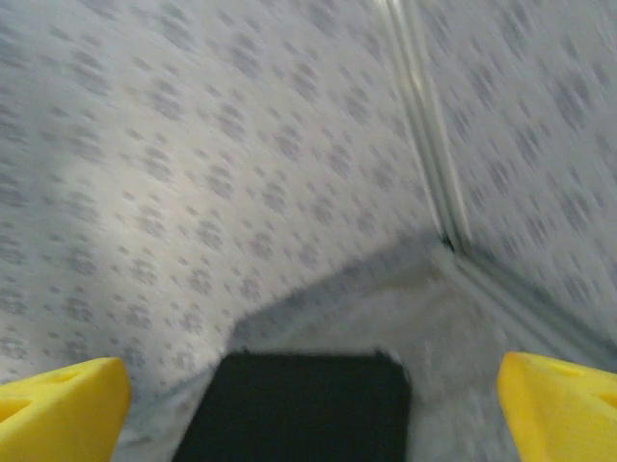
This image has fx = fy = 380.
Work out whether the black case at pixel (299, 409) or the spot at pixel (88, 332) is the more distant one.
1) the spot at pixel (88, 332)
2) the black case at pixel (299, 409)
1
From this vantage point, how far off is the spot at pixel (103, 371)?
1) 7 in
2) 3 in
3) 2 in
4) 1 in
2
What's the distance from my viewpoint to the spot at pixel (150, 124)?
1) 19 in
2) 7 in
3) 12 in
1
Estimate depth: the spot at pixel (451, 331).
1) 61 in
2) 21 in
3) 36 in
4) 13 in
2
